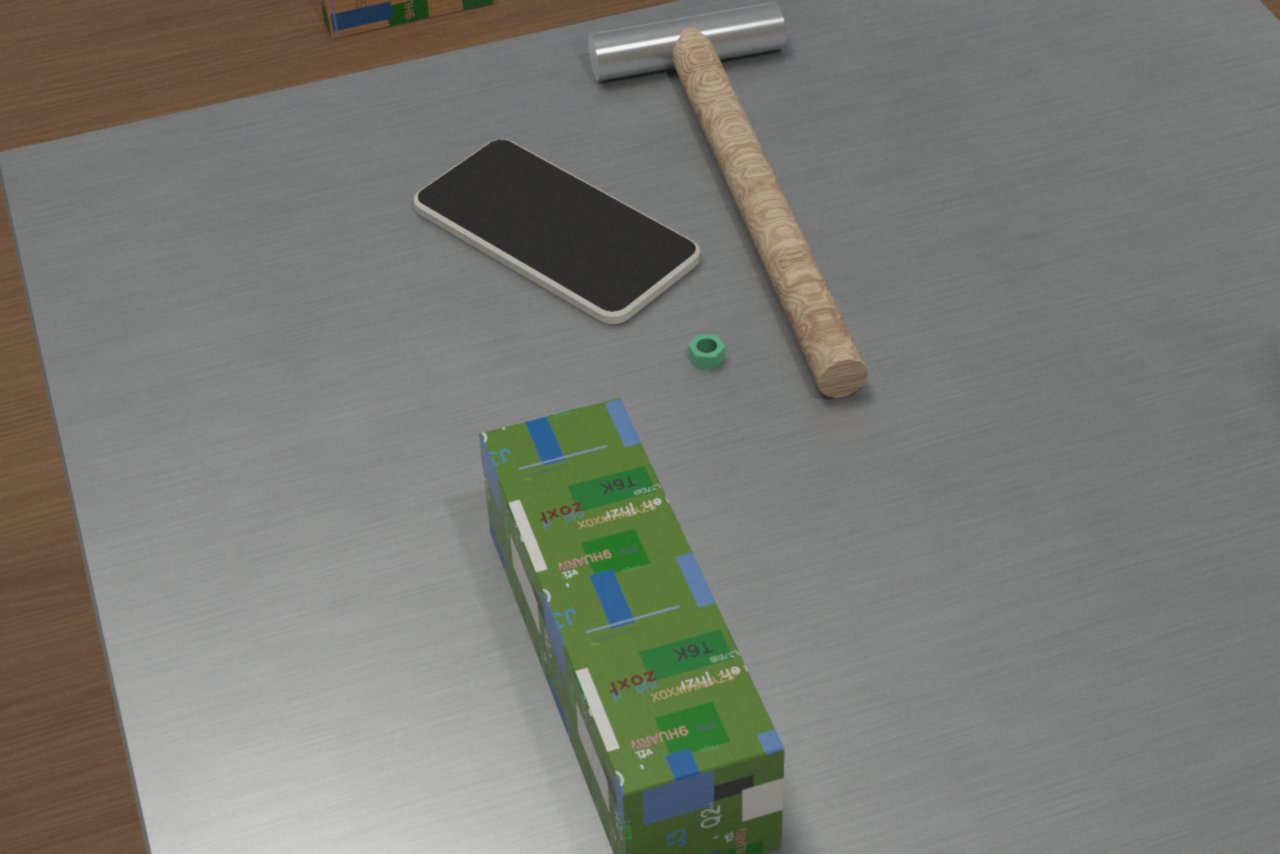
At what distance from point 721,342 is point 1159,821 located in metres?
0.328

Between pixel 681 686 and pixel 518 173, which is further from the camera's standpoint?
pixel 518 173

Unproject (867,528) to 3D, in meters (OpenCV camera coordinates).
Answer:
(0.105, 0.047, 1.008)

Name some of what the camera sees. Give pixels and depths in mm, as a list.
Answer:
- box (631, 639): 879 mm
- nut (706, 345): 1091 mm

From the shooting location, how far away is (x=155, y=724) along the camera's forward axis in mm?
941

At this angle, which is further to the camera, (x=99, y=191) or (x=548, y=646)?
(x=99, y=191)

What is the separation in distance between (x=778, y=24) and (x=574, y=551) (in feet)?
1.484

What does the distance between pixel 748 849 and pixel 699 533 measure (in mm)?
177

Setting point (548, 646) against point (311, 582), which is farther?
point (311, 582)

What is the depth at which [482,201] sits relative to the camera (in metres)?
1.168

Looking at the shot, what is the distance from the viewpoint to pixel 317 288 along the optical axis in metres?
1.135

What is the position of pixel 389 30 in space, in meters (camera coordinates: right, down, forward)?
(-0.314, -0.496, 2.740)

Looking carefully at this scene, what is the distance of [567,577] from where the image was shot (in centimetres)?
90.3

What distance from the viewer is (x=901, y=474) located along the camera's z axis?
1031mm

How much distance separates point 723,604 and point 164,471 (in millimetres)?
279

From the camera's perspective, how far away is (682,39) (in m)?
1.238

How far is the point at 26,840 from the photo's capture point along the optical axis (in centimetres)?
190.9

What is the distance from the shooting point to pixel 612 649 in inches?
34.49
